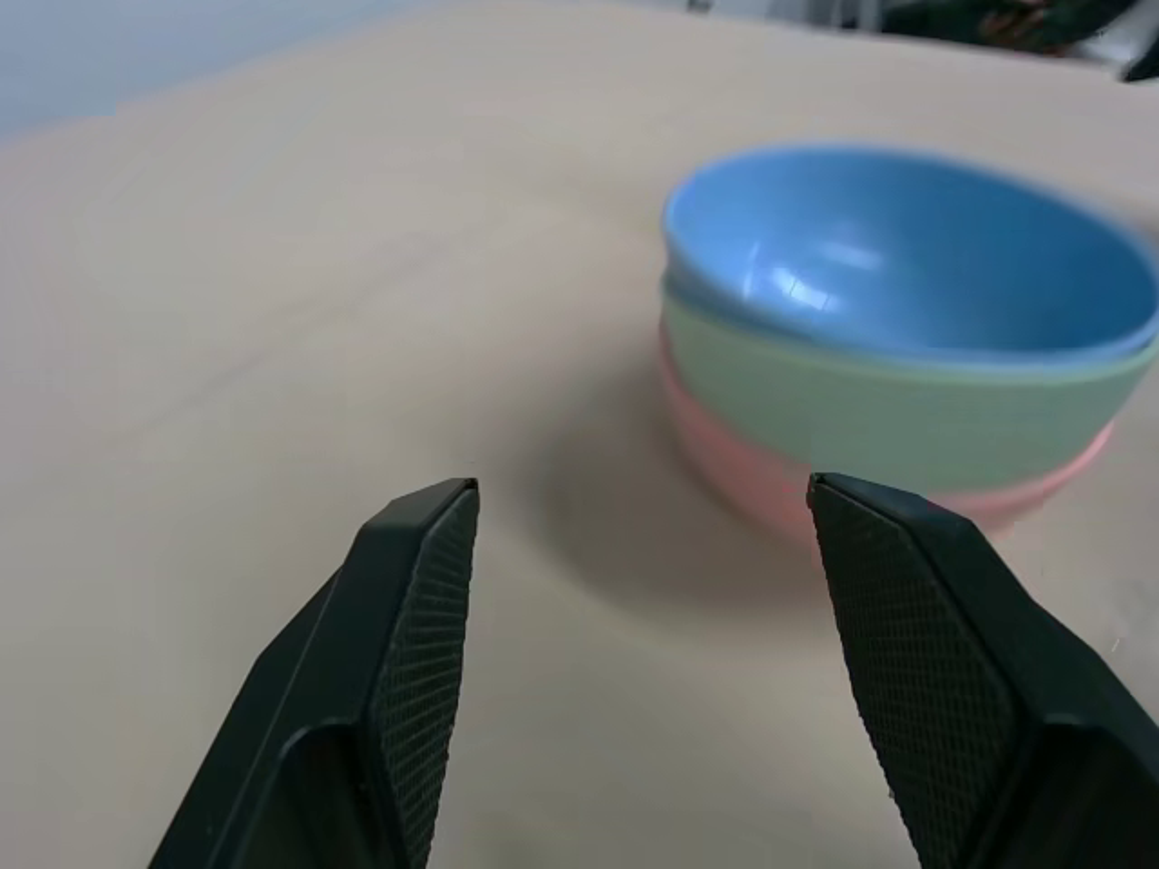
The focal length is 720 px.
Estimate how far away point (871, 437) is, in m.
0.172
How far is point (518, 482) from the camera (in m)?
0.248
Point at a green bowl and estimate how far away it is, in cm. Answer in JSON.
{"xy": [935, 429], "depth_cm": 16.7}
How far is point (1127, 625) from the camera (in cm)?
20.2
